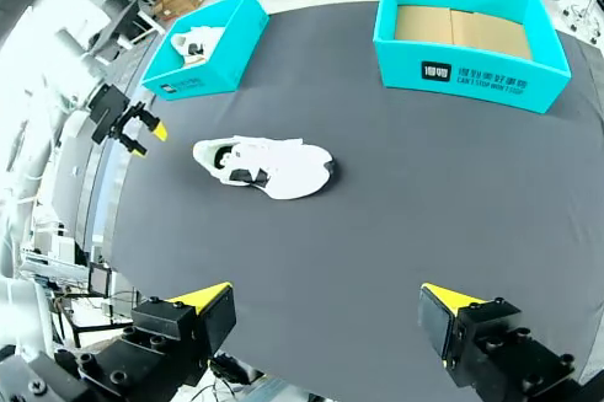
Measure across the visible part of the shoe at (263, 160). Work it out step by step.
Real size ≈ 9.9 cm
Edge pixels: (262, 190), (264, 140)
Size in the image = √((264 − 262)² + (190 − 140)²) = 50 px
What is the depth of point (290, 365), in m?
0.44
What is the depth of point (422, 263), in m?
0.42
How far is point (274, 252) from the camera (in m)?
0.51
